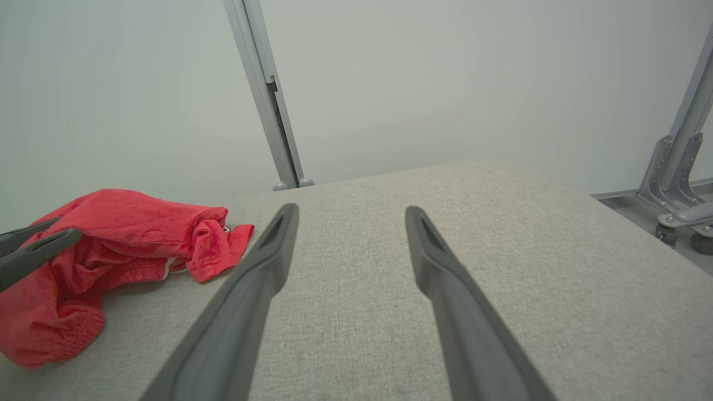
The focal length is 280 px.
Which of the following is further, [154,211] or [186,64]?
[186,64]

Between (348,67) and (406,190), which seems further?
(348,67)

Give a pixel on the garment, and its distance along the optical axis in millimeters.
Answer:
[127, 223], 225 millimeters

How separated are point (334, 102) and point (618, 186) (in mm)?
824

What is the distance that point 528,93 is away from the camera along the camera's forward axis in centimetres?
61.5

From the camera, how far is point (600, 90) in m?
0.612

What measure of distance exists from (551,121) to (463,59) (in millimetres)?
278

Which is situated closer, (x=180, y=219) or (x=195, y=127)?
(x=180, y=219)

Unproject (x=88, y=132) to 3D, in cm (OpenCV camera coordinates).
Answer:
(-63.1, -15.7, 61.9)

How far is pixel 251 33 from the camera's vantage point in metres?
0.549

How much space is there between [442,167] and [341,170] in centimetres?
32.7

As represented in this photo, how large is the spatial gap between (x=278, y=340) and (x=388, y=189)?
0.233 m

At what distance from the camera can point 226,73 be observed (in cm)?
57.4

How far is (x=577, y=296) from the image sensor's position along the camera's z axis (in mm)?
197

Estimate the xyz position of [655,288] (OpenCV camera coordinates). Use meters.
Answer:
(0.229, 0.068, 0.194)

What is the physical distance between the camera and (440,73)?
0.593 m

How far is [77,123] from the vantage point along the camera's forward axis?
0.607 metres

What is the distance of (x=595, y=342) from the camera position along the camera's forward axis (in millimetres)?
168
